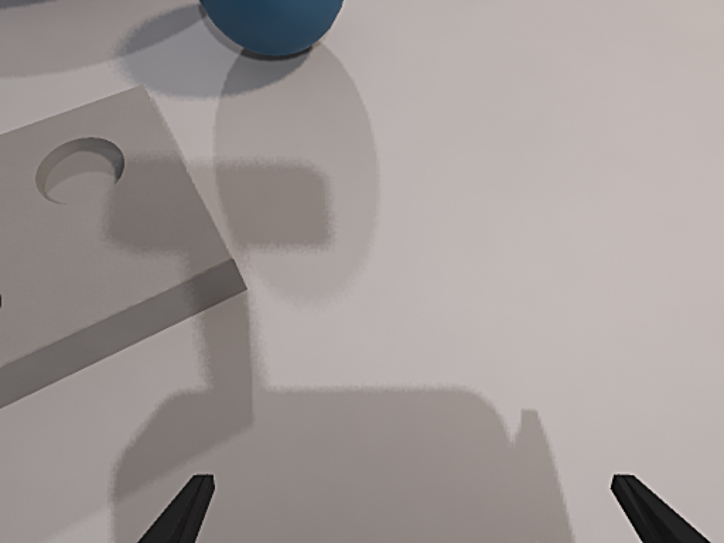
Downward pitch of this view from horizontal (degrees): 63°
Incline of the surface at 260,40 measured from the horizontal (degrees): 71°
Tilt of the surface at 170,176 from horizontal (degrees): 0°
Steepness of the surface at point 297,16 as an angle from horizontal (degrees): 90°
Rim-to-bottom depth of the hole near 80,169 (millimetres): 6 millimeters
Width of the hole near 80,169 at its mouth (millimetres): 30 millimeters
